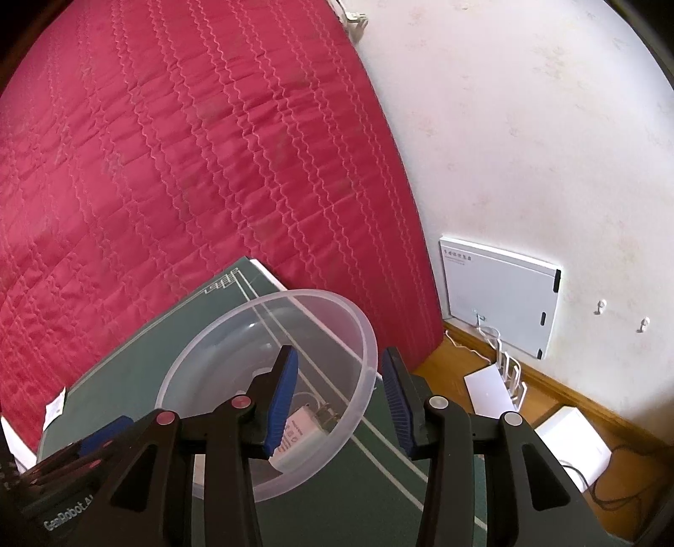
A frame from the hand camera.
The camera is separated from pixel (376, 158) by 25.3 inches.
The distance from the camera to pixel (371, 247) is 27.6 inches.
In this image, pixel (494, 341) is behind pixel (485, 216) by roughly 6.9 inches.
Taking pixel (193, 87) as the reference, pixel (462, 137) is farther away by 5.2 inches.
The range from the camera to pixel (319, 429) is 5.9 inches.
The straight-line distance between pixel (485, 216) and pixel (319, 429) is 25.7 inches.
